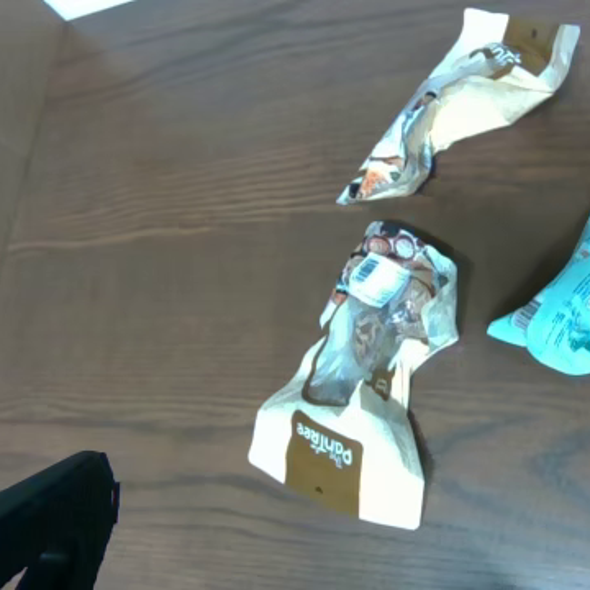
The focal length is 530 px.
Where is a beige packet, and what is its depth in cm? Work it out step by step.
Location: (335, 443)
Opposite edges: (330, 507), (387, 223)
Span in pixels = sqrt((387 - 330)**2 + (507 - 223)**2) = 290 px
Physical span ~ 22.3 cm
Distance from the camera = focal length * physical span / span in pixels = 530 * 22.3 / 290 = 40.8 cm
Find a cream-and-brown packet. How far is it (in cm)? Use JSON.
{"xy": [499, 74], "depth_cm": 40.6}
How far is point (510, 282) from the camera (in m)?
0.413
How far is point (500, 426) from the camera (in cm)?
38.4
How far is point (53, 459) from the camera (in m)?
0.506
